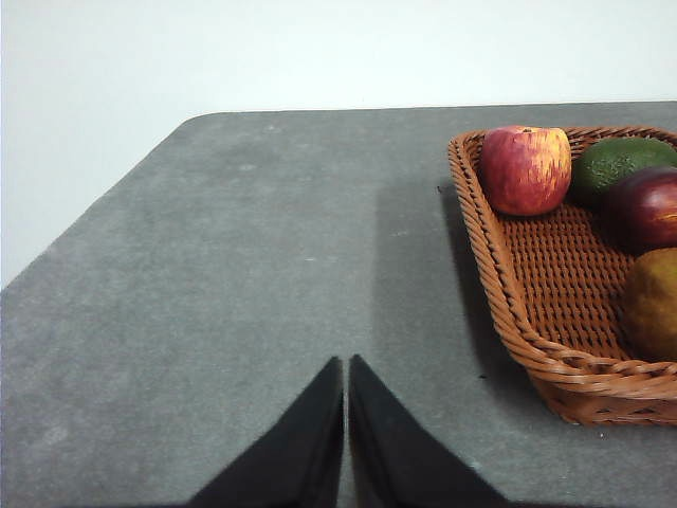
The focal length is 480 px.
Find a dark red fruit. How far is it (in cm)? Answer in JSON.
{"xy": [645, 206], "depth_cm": 31.7}
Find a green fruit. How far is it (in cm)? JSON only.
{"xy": [619, 163], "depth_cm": 36.6}
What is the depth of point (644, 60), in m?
0.668
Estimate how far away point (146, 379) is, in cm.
27.7
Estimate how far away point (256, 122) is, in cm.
68.8
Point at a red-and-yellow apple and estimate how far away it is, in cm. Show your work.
Location: (526, 170)
Edge pixels: (525, 126), (525, 216)
Apparent span = 216 − 126 = 90 px
Actual span ≈ 6.9 cm
Distance from the camera = focal length × actual span / apparent span = 480 × 6.9 / 90 = 36.8 cm
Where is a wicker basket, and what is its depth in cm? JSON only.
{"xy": [497, 274], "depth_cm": 25.6}
